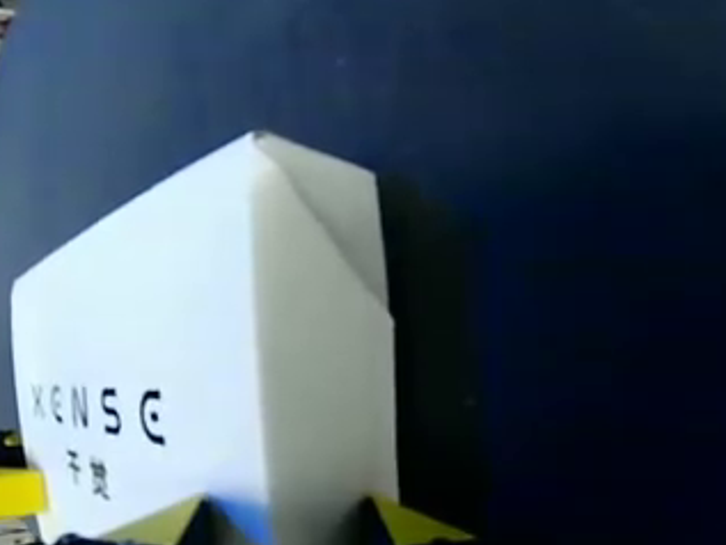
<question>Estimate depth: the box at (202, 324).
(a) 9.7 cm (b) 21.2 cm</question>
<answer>a</answer>
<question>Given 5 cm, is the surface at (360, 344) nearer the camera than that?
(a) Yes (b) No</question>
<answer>b</answer>
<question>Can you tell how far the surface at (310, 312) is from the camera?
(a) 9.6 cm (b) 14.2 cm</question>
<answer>a</answer>
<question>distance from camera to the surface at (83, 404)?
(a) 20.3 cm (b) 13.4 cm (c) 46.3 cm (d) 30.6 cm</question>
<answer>b</answer>
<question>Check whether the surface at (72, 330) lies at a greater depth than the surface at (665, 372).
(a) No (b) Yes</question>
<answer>b</answer>
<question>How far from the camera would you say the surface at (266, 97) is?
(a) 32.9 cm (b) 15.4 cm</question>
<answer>b</answer>
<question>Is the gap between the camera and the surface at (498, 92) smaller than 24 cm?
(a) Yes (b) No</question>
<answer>a</answer>
